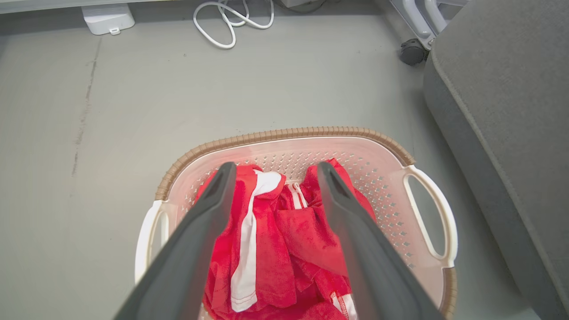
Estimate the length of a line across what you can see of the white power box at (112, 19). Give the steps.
Real size: about 9.4 cm
Edge pixels: (85, 21), (133, 18)
Size in pixels = sqrt((133 - 85)^2 + (21 - 18)^2) = 48 px
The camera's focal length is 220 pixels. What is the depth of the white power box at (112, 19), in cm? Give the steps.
Distance from the camera = focal length * real size / size in pixels = 220 * 9.4 / 48 = 43.1 cm
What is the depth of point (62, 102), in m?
0.38
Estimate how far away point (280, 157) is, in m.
0.29
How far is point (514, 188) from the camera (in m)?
0.30
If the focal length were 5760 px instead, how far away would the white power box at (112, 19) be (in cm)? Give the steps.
Distance from the camera = focal length * real size / size in pixels = 5760 * 9.4 / 48 = 1128.0 cm
